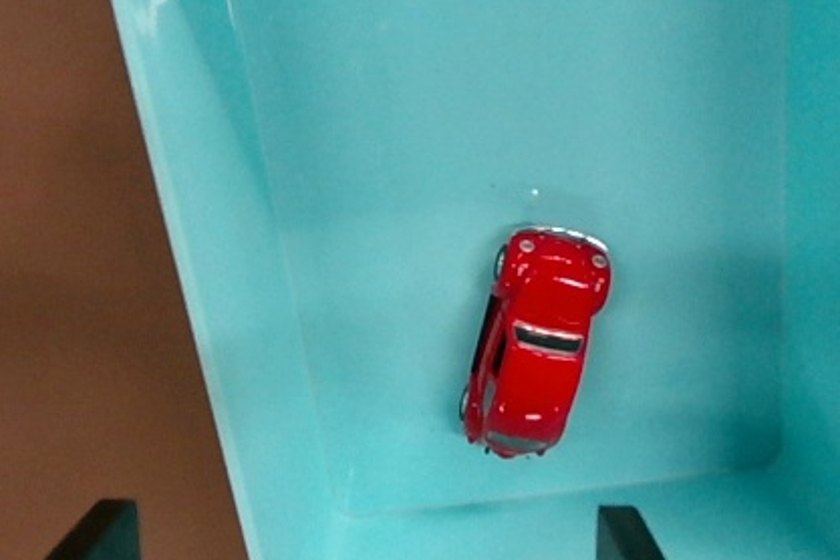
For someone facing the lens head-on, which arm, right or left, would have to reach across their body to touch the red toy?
Right.
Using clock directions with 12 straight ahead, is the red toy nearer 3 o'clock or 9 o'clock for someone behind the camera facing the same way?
3 o'clock.
